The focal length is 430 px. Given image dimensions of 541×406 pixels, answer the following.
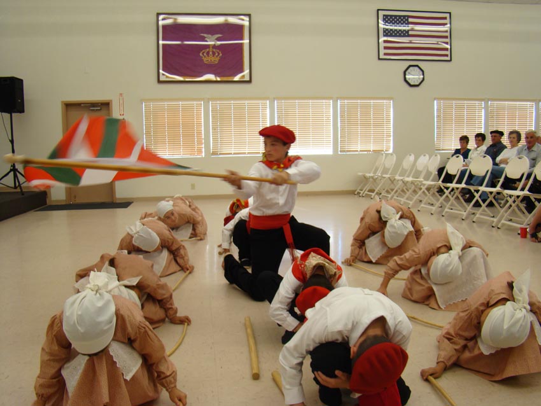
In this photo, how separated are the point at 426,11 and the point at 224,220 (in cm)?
793

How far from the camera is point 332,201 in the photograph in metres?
8.62

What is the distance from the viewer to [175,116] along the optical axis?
927 centimetres

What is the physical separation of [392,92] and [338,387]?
908cm

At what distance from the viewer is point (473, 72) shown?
998 cm

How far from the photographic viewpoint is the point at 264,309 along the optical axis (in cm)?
298

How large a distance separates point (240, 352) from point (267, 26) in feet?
27.4

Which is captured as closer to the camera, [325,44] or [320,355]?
[320,355]

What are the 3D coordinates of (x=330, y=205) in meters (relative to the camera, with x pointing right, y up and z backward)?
(1.11, -0.04, -8.04)

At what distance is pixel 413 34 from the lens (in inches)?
381

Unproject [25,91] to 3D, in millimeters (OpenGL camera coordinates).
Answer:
(-5017, 2290, -8812)

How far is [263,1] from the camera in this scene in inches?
364

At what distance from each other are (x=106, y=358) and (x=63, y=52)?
29.1 feet

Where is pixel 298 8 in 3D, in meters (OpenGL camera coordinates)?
(0.60, 4.24, -9.37)

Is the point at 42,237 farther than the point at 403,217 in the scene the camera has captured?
Yes

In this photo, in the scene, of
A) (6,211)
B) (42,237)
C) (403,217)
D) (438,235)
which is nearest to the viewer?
(438,235)

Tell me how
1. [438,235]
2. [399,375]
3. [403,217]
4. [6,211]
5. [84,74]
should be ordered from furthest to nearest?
[84,74] → [6,211] → [403,217] → [438,235] → [399,375]

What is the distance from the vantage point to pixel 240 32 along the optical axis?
362 inches

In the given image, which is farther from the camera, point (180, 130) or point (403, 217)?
point (180, 130)

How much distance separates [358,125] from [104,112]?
561 centimetres

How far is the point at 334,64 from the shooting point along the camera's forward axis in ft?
31.4

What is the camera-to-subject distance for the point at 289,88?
9.50 m

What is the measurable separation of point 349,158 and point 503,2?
509 cm
